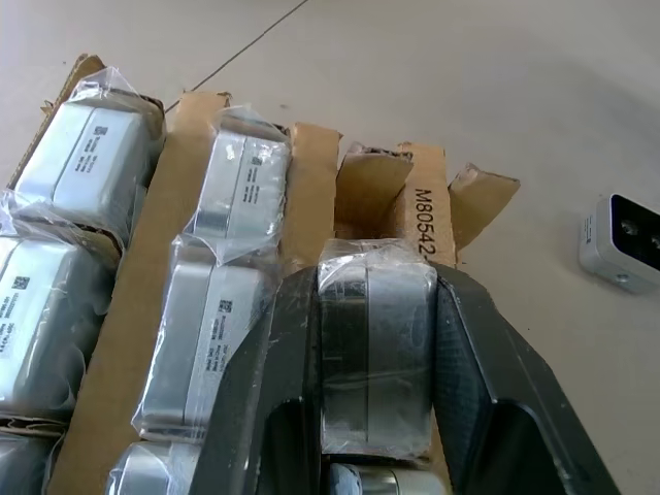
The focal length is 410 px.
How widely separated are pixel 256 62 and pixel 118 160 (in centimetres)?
12.7

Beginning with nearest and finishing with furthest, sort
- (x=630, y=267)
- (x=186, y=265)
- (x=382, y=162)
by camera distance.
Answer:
(x=186, y=265), (x=382, y=162), (x=630, y=267)

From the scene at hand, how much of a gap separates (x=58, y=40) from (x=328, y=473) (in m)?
0.210

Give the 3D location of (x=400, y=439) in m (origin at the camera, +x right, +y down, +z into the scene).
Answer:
(0.015, 0.039, 0.083)

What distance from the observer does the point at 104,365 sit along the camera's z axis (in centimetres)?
9.4

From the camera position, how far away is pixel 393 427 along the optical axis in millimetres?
82

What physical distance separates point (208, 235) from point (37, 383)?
0.048m

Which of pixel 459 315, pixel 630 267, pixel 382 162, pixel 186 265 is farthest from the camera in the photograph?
pixel 630 267

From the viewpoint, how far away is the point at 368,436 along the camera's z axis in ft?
0.272

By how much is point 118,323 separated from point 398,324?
0.068 meters

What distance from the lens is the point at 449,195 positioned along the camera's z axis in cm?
13.9

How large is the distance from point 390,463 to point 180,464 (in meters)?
0.044

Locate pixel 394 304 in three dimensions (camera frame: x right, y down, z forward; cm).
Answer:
(1.3, 1.0, 7.7)

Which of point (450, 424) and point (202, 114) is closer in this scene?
point (450, 424)

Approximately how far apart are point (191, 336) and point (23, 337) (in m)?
0.033

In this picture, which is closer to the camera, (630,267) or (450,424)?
(450,424)

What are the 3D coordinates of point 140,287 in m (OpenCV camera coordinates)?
(-0.048, 0.009, 0.105)

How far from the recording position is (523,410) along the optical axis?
0.056 m

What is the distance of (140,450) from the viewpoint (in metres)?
0.080

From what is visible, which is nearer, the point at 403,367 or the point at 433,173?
the point at 403,367

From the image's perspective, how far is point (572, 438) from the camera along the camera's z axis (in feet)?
0.177

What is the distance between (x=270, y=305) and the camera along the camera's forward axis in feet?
0.250

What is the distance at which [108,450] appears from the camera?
87 millimetres
